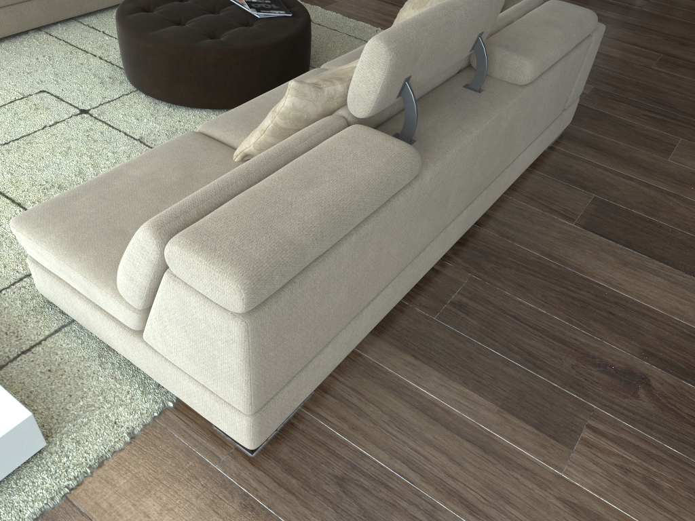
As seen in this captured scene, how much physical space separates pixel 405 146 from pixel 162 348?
0.88m

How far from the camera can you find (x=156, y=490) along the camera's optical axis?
162 cm

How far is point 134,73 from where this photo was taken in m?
3.14

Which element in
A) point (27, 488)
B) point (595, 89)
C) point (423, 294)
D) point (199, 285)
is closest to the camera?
point (199, 285)

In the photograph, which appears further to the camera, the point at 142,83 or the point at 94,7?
the point at 94,7

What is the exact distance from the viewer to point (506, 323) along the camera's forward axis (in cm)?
219

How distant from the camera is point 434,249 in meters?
2.21

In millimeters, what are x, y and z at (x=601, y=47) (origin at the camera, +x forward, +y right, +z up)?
(4284, 1809, 1515)

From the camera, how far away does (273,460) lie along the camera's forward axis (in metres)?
1.72

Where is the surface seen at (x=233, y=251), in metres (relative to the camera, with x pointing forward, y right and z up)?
(1.33, -0.25, 0.02)

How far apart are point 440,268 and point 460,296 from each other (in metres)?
0.16

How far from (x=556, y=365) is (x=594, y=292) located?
1.49 feet

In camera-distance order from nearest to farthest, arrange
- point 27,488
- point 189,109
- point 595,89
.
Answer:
point 27,488 < point 189,109 < point 595,89

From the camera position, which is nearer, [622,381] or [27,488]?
[27,488]

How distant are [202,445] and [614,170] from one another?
2.41 metres

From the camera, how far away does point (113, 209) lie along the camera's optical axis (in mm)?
1886

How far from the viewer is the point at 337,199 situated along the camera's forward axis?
1502mm

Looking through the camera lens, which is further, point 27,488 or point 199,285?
point 27,488

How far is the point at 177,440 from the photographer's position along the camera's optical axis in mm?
1740

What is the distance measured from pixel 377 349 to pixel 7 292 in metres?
1.30

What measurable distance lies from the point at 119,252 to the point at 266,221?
579 millimetres

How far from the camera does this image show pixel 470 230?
2.58 m

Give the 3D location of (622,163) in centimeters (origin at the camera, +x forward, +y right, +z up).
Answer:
(311, 142, 50)
